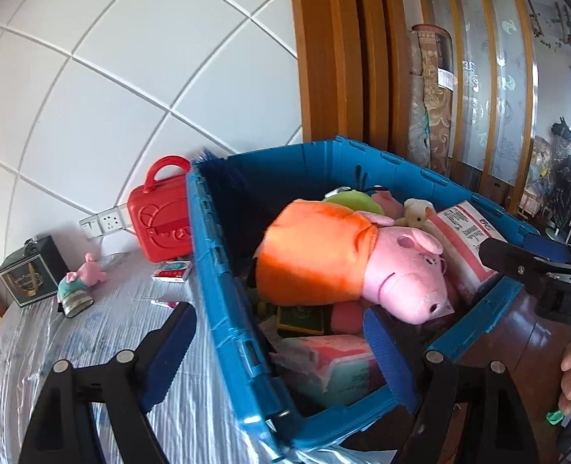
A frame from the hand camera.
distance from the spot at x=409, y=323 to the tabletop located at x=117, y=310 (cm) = 67.8
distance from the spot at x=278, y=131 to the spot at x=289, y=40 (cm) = 35.3
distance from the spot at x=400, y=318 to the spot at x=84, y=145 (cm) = 87.3
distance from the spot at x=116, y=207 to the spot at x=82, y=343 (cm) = 45.3
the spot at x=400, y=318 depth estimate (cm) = 17.8
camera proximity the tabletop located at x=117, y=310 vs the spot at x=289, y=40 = tabletop located at x=117, y=310
